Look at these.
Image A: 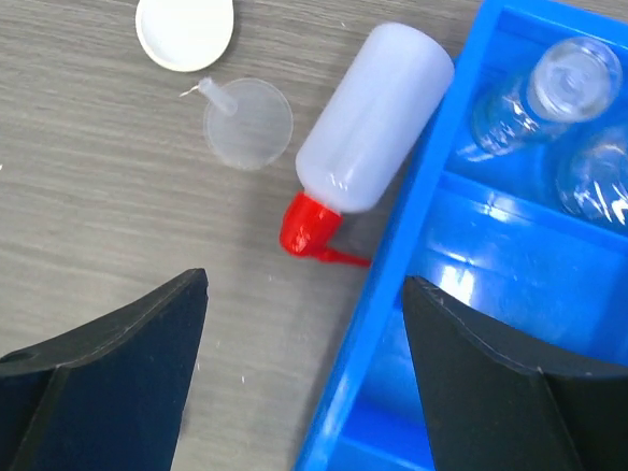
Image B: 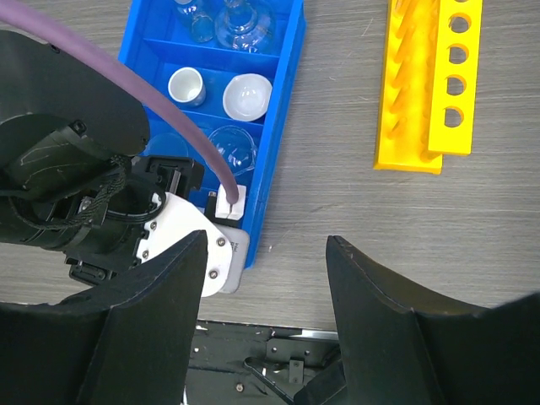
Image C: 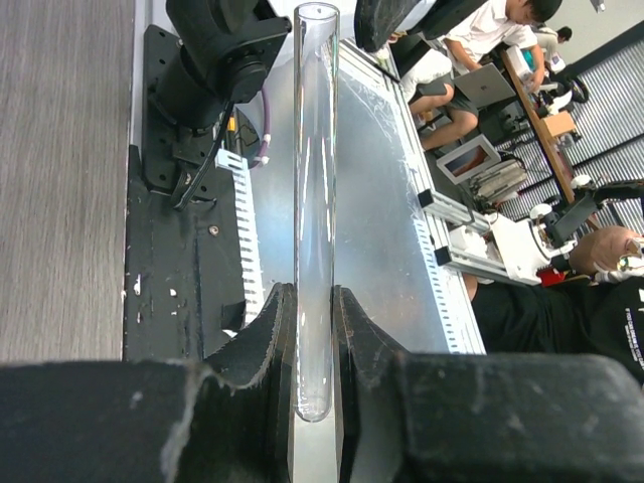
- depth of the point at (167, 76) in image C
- 35.0 cm
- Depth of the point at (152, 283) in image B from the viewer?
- 8.7 cm
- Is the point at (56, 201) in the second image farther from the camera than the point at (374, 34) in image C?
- yes
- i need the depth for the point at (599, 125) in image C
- 325.6 cm
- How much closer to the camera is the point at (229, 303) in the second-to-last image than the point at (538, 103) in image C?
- 227.0 cm
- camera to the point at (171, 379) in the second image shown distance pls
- 9.9 cm
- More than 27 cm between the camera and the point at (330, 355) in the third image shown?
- no
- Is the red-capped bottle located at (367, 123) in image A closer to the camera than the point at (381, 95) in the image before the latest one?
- yes
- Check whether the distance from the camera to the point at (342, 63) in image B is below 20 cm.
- no
